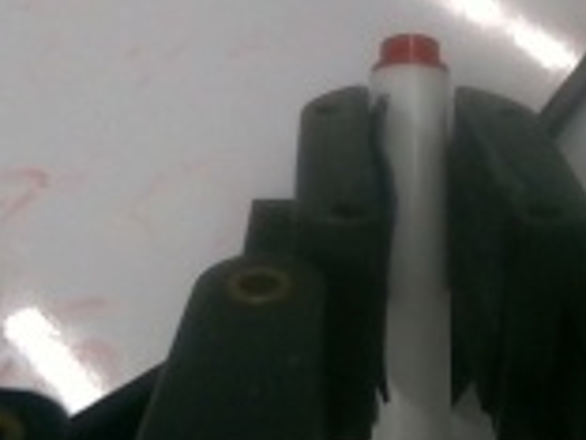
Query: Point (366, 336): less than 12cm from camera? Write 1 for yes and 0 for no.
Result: 1
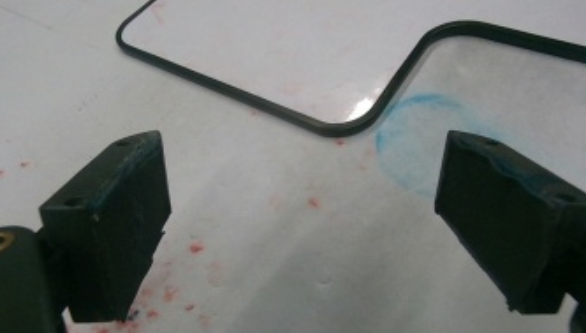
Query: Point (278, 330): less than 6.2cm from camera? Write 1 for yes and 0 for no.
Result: 0
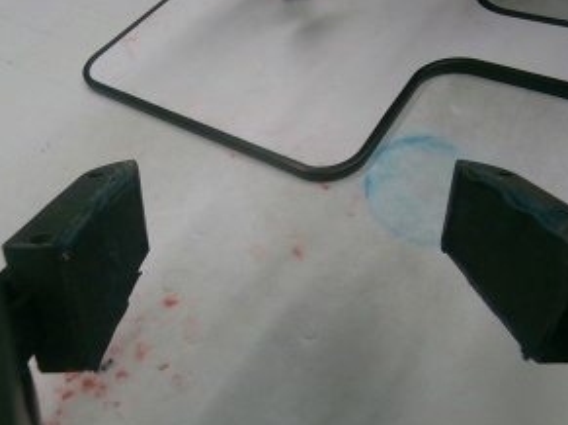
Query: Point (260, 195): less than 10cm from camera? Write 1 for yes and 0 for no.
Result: 0
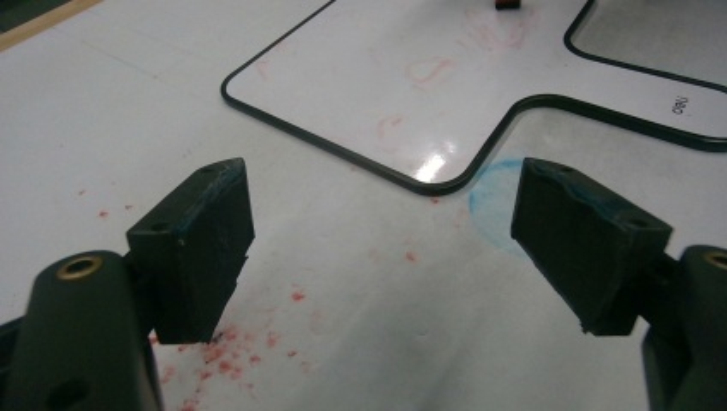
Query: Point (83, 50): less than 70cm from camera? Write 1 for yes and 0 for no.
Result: 1
